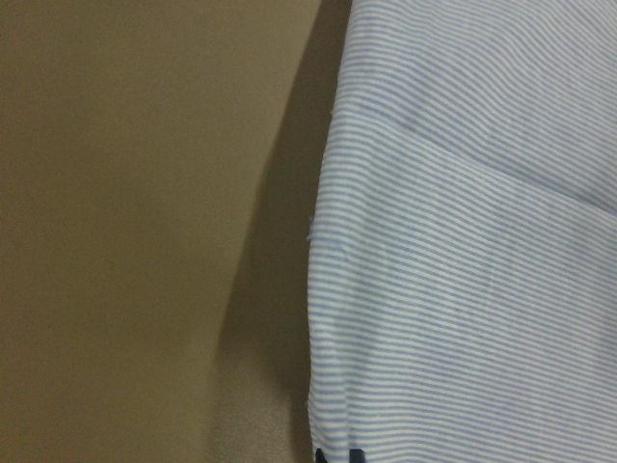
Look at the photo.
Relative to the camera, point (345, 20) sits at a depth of 18 centimetres.
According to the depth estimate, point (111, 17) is 16 centimetres from the camera.
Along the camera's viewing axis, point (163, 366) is 16 centimetres out.
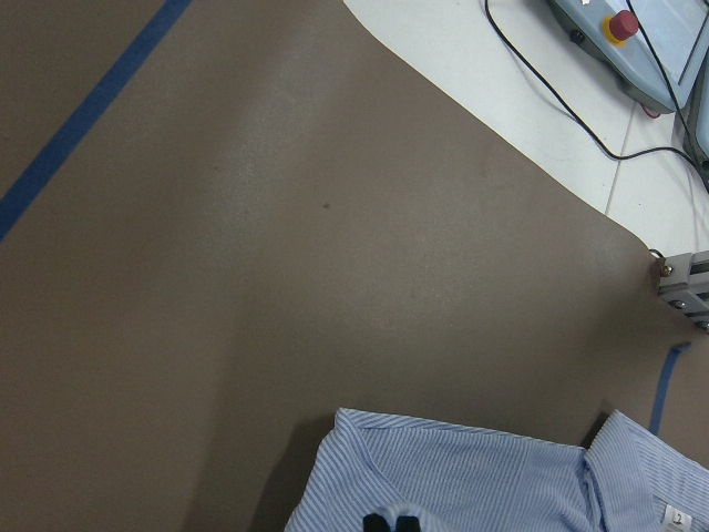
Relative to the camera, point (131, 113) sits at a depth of 25 centimetres.
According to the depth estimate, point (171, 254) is 24 centimetres from the camera.
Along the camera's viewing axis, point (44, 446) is 21 centimetres out.
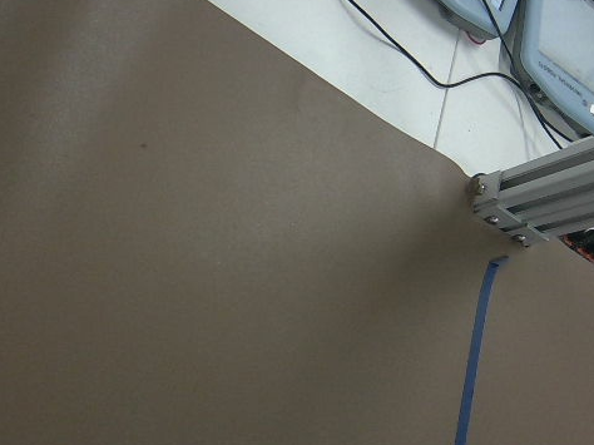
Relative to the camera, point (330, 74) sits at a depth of 57 centimetres.
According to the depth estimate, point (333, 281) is 38 centimetres from the camera.
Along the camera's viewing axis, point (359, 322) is 38 centimetres out.
